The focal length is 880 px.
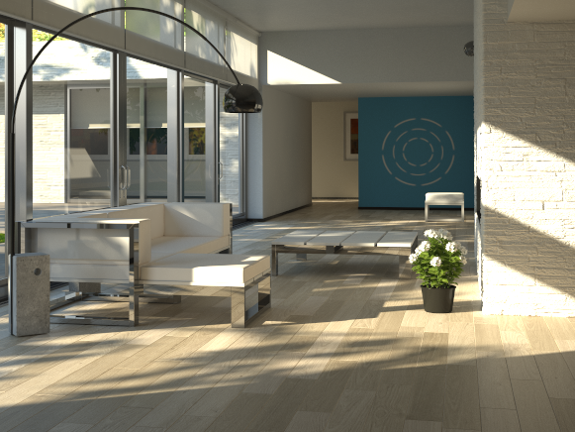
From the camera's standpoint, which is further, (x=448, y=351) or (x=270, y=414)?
(x=448, y=351)

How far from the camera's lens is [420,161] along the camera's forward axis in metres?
17.0

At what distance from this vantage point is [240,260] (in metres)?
5.89

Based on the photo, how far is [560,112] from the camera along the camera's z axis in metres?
5.77

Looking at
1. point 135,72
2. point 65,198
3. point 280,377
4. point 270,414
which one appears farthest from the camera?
point 135,72

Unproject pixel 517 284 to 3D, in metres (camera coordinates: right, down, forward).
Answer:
(1.52, 0.45, 5.90)

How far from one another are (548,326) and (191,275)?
2248 millimetres

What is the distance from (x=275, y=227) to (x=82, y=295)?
22.0ft

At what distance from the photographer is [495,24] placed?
19.0 ft

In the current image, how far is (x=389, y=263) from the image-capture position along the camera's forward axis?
8758 mm

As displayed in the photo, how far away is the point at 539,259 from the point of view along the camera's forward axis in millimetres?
5863

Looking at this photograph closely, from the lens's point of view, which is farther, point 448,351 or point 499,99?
point 499,99

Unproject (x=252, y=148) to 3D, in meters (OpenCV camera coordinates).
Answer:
(-0.56, -1.09, 14.09)

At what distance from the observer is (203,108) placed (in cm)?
1154

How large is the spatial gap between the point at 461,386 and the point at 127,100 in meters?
5.47

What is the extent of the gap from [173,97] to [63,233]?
4.62 metres

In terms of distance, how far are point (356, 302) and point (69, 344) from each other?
2229mm

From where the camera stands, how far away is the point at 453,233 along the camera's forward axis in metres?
12.0

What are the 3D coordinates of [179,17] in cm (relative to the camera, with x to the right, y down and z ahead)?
(-125, -229, 999)

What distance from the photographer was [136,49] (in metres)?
8.66

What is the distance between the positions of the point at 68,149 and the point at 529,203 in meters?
3.81

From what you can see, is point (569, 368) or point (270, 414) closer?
point (270, 414)

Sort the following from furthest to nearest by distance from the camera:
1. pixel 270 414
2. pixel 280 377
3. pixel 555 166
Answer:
pixel 555 166
pixel 280 377
pixel 270 414
